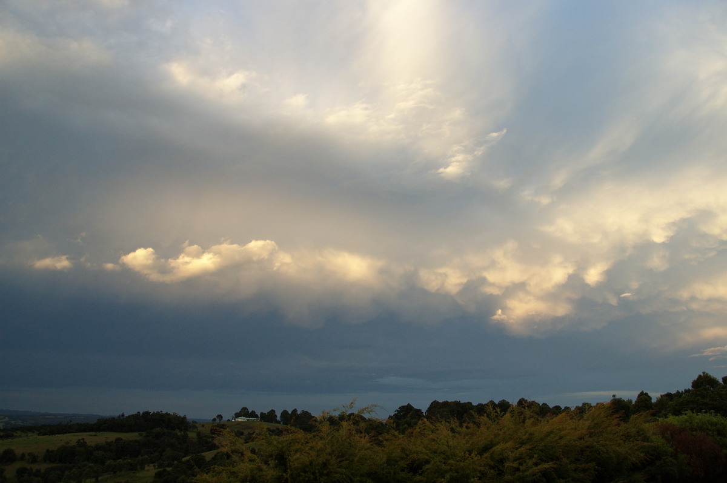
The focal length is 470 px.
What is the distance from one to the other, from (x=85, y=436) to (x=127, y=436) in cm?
621

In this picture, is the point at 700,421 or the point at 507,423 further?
the point at 700,421

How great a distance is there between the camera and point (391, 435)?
15203 millimetres

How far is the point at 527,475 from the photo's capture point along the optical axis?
535 inches

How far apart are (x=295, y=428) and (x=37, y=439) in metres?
74.9

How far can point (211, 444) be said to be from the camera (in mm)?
59344

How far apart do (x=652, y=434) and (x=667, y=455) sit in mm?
1691

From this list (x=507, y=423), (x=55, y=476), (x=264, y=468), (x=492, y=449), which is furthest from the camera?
(x=55, y=476)

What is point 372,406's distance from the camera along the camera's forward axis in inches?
578

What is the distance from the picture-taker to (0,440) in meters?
67.9

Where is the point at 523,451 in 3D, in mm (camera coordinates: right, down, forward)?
(4993, 6541, 14711)

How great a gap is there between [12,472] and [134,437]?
1485cm

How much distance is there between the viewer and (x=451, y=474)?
12.9 metres

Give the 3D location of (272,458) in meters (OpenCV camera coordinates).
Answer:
(-2.34, 5.59, 12.14)

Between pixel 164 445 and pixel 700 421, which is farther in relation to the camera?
pixel 164 445

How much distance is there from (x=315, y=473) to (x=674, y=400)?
6087cm

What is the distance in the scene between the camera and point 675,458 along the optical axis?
21.4 meters

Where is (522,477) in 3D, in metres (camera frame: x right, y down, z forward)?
(4.61, 6.85, 13.67)

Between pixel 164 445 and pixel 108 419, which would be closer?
pixel 164 445

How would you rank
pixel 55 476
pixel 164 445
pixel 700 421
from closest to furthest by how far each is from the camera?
1. pixel 700 421
2. pixel 55 476
3. pixel 164 445

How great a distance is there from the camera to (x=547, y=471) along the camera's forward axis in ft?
49.0

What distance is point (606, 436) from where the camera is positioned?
18.6 metres

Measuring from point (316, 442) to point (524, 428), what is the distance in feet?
28.0
